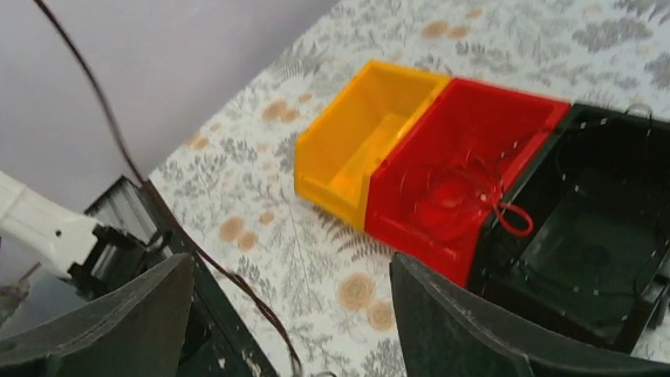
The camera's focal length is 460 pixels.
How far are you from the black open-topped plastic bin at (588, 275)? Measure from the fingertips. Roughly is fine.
33 centimeters
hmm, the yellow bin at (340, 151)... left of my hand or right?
Right
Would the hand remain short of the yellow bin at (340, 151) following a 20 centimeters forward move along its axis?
Yes
